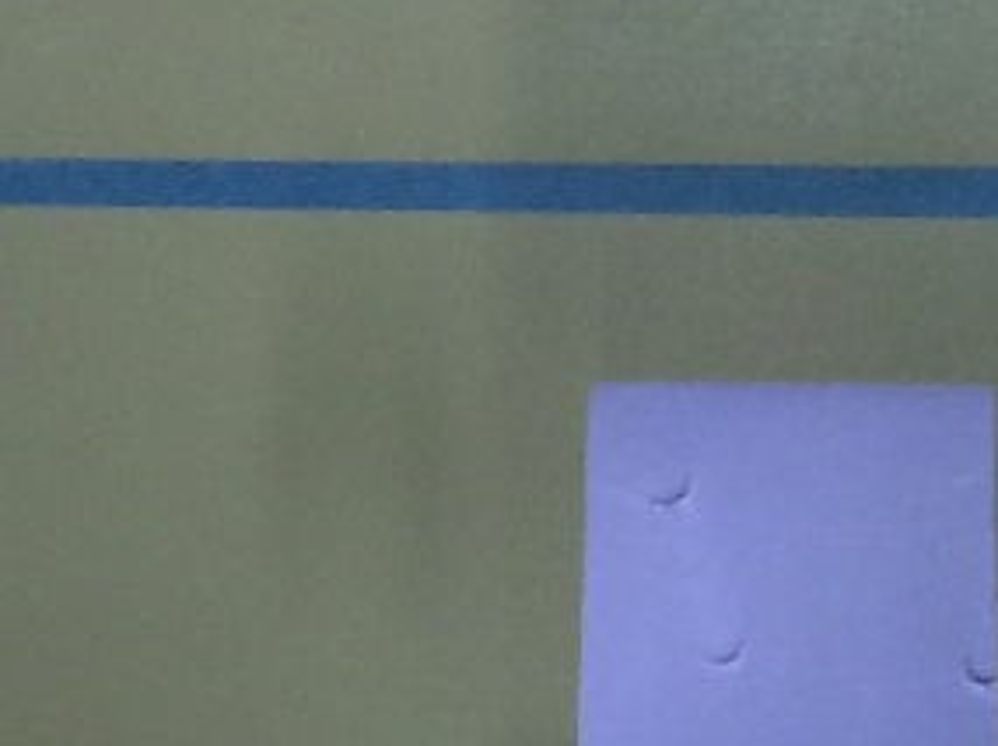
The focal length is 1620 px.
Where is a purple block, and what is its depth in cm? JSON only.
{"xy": [789, 541], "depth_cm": 23.9}
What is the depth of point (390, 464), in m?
0.31
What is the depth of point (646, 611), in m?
0.24
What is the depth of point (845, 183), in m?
0.31
